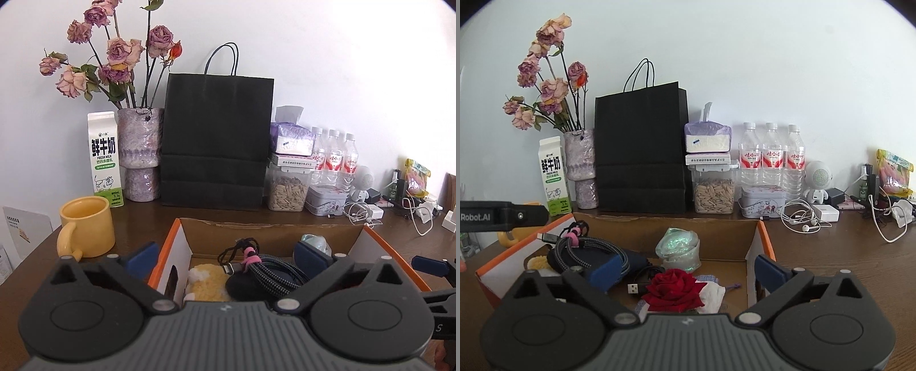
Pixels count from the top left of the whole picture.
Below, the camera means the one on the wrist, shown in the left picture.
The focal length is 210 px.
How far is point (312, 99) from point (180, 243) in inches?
21.55

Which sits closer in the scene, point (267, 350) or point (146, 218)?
point (267, 350)

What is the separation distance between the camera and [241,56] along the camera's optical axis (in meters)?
0.517

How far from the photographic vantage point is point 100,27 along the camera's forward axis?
0.440m

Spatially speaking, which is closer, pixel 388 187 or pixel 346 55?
pixel 346 55

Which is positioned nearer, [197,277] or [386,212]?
[197,277]

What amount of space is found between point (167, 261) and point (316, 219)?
1.344 feet

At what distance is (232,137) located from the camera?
1.595ft

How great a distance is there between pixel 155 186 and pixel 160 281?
38.0 cm

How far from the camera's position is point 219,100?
0.465 meters

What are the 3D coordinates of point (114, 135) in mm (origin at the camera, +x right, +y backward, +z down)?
(-262, -436, -128)

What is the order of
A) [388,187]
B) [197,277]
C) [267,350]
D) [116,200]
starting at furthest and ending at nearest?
[388,187] → [116,200] → [197,277] → [267,350]

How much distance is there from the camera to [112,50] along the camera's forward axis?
1.022ft

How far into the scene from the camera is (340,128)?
593 mm

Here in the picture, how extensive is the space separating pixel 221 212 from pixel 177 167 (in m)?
0.154

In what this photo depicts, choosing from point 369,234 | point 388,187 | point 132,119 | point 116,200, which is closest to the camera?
point 369,234

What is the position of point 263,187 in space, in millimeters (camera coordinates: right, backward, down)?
(90, -520, -7)

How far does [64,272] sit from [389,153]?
90.2 cm

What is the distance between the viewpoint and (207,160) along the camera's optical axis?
19.75 inches

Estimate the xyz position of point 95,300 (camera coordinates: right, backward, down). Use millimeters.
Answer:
(-43, -53, 36)

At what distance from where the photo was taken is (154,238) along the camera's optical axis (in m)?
0.382

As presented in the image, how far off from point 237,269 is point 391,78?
850 millimetres

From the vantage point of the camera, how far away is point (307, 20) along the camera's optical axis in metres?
0.474
